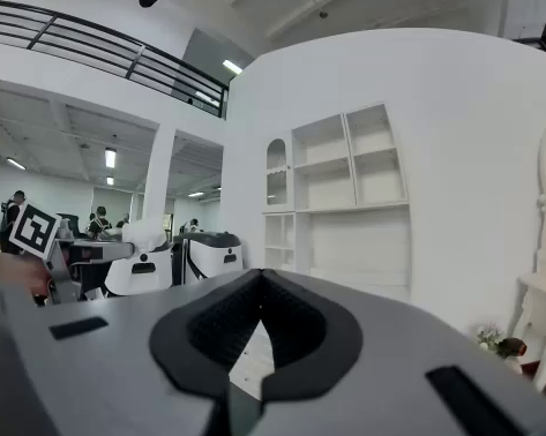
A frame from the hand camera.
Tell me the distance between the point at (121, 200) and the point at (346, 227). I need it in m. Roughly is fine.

I get 7.54 m.

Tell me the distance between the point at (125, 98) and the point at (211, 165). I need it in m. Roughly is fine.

I get 2.20 m.

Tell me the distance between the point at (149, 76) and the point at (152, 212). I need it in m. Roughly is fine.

I get 1.98 m.

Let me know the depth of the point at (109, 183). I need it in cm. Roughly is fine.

The camera is 433 cm from the point at (109, 183).

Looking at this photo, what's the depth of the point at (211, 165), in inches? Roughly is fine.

Maybe 136 in.

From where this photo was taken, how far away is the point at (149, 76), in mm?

Around 1614 mm.

